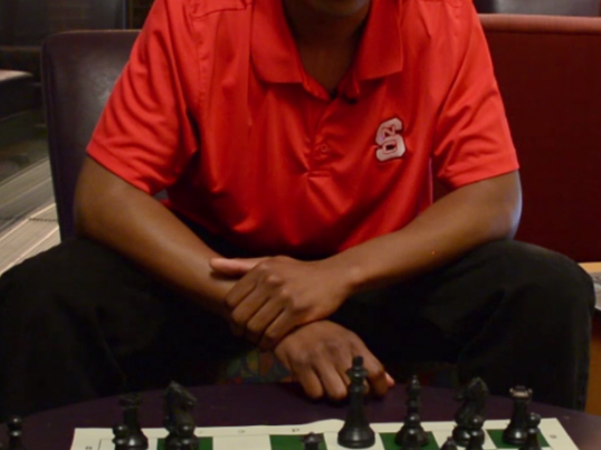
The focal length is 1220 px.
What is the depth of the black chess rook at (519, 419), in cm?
129.7
